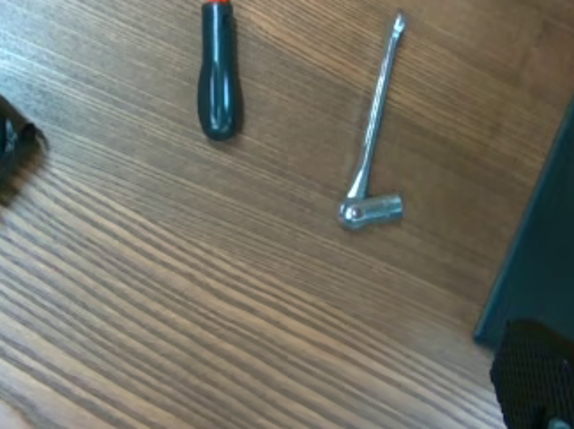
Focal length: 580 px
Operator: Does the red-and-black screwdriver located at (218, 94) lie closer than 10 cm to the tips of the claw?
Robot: Nope
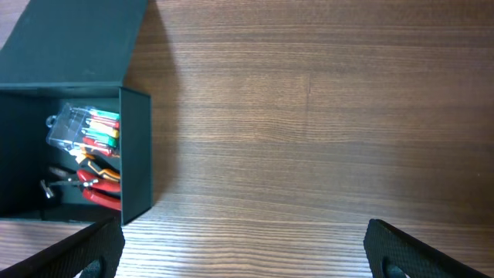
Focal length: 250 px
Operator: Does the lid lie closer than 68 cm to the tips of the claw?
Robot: Yep
